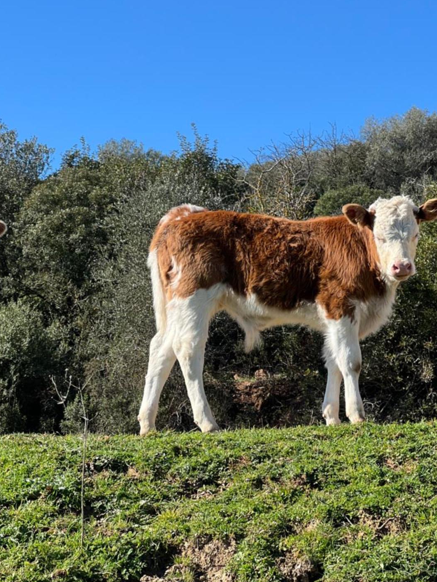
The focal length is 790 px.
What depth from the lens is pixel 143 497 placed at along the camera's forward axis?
7905mm

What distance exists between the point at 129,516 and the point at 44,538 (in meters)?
0.83

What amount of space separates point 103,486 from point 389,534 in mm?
2923

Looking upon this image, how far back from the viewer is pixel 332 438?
9322 millimetres

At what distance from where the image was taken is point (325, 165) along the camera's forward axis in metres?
36.7

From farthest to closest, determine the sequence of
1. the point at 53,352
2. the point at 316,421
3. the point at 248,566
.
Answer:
1. the point at 53,352
2. the point at 316,421
3. the point at 248,566

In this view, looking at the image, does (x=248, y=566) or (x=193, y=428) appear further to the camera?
(x=193, y=428)

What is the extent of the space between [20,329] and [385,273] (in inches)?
487

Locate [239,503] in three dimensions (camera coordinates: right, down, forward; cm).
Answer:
(20, 208, 759)

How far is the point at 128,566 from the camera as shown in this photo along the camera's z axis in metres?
6.81

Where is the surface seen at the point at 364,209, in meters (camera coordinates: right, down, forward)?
(2.09, -1.17, 11.30)

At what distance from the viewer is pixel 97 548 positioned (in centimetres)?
703

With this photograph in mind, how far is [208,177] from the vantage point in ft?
84.1

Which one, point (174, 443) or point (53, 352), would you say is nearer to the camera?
point (174, 443)

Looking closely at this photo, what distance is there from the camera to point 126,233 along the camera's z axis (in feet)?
71.5

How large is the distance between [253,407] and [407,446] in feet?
36.4

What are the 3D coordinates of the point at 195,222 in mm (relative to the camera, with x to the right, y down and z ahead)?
(-322, -972, 11163)

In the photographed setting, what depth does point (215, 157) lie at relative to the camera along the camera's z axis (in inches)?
1069

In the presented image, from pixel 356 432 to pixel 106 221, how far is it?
48.9 feet

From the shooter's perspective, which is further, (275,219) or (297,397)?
(297,397)

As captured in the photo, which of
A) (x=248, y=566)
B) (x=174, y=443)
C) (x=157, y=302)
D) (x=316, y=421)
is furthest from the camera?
(x=316, y=421)

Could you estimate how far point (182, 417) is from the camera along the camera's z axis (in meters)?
19.3

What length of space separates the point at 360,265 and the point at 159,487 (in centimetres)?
469
